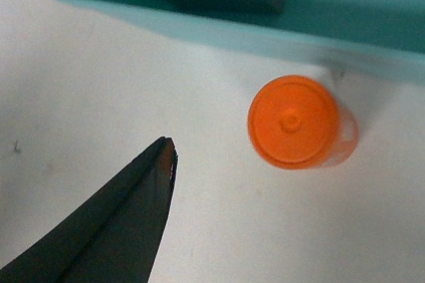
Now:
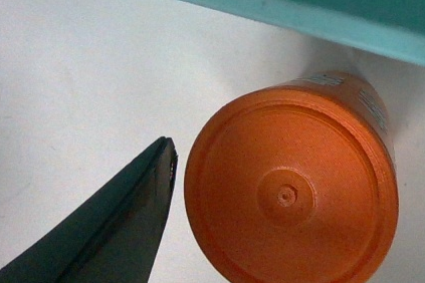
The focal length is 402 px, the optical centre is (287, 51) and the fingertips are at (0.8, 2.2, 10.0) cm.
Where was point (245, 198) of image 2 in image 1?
[273, 122]
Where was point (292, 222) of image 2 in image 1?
[293, 131]
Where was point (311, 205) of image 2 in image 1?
[302, 123]
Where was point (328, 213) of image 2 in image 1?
[309, 126]
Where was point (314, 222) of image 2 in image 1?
[303, 130]
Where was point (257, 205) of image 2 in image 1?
[278, 125]
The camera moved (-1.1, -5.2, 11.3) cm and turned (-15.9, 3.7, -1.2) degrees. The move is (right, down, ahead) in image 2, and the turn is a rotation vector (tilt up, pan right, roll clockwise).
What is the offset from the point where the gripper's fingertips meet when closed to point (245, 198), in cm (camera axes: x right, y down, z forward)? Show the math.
Match in image 1: (273, 122)
Lens distortion: small
With the camera's turn undone = (273, 122) rotated by (15.9, -3.7, 1.2) degrees = (247, 9)
Parallax in y = 9 - 198 = -189 px
Pixels from centre = 9 - 51 = -42 px
Depth = (focal length * move down - pixels from centre * move ahead) / parallax = (402 * (-5.2) - (-42) * 11.3) / (-189) = (-2090.4 - (-474.6)) / (-189) = -1615.8 / (-189) = 8.5 cm
Right of the camera = (x - centre x) * depth / focal length = (245 - 287) * 8.5 / 402 = -0.9 cm
Down from the camera = (y - centre y) * depth / focal length = (198 - 51) * 8.5 / 402 = 3.1 cm
From the fingertips = (right, down, depth) - fingertips = (-0.9, 3.1, 8.5) - (0.8, 2.2, 10.0) = (-1.7, 0.9, -1.5) cm
Between the fingers? yes
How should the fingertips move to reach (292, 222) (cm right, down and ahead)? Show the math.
Match in image 1: (293, 131)
Lens distortion: small
With the camera's turn undone = (293, 131) rotated by (15.9, -3.7, 1.2) degrees = (266, 18)
Parallax in y = 18 - 222 = -204 px
Pixels from centre = 18 - 51 = -33 px
Depth = (focal length * move down - pixels from centre * move ahead) / parallax = (402 * (-5.2) - (-33) * 11.3) / (-204) = (-2090.4 - (-372.9)) / (-204) = -1717.5 / (-204) = 8.4 cm
Right of the camera = (x - centre x) * depth / focal length = (292 - 287) * 8.4 / 402 = 0.1 cm
Down from the camera = (y - centre y) * depth / focal length = (222 - 51) * 8.4 / 402 = 3.6 cm
From the fingertips = (right, down, depth) - fingertips = (0.1, 3.6, 8.4) - (0.8, 2.2, 10.0) = (-0.7, 1.4, -1.6) cm
Between the fingers? yes
